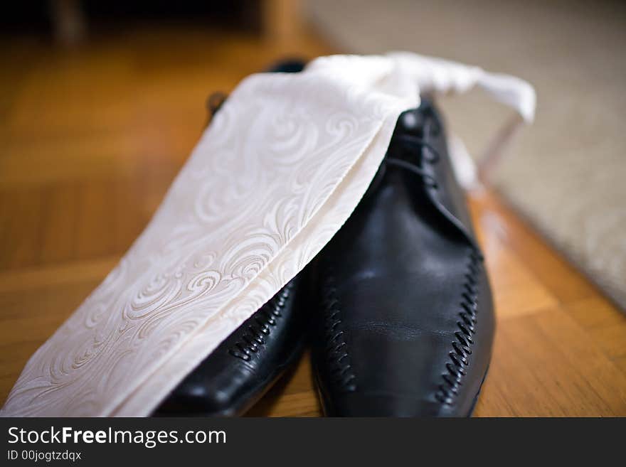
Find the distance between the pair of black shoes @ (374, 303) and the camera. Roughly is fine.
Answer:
The photo places the pair of black shoes @ (374, 303) at a depth of 515 millimetres.
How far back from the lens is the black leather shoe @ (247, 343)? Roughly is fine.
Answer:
In this image, the depth of the black leather shoe @ (247, 343) is roughly 501 millimetres.
